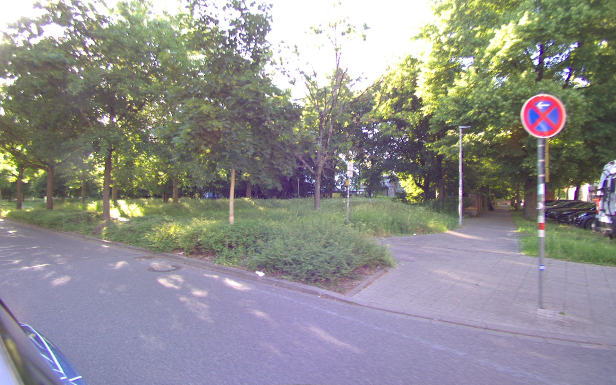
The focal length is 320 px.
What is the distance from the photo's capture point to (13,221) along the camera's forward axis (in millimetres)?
23100

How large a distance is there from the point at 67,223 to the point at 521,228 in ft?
69.7

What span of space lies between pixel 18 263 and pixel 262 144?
21.8 ft

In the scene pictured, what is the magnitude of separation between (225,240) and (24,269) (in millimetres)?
4385

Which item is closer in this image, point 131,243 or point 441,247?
point 441,247

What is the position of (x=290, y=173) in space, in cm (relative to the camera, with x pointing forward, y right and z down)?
(956, -37, -52)

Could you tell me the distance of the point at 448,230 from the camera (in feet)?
42.2

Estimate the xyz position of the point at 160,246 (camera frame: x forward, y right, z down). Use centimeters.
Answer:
(879, -391, 147)

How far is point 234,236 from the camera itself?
7.72 m

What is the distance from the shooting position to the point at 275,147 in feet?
33.5

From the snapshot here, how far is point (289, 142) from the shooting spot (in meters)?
9.75

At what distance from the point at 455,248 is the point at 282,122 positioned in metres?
5.88

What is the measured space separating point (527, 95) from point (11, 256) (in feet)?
41.0

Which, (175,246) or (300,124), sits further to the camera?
(300,124)

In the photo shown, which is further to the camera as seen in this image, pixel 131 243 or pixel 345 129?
pixel 345 129

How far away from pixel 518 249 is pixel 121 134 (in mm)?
15470

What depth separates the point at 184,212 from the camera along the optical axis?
19.4m

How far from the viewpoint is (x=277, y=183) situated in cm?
938

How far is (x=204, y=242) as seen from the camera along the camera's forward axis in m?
7.82

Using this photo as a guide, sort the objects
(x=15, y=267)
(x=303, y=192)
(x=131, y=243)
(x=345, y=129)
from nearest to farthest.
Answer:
(x=15, y=267) < (x=131, y=243) < (x=345, y=129) < (x=303, y=192)

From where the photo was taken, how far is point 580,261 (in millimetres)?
7202

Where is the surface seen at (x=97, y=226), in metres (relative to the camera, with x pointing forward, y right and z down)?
(15.77, -10.13, 1.66)

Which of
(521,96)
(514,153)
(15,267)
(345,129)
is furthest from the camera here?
(345,129)
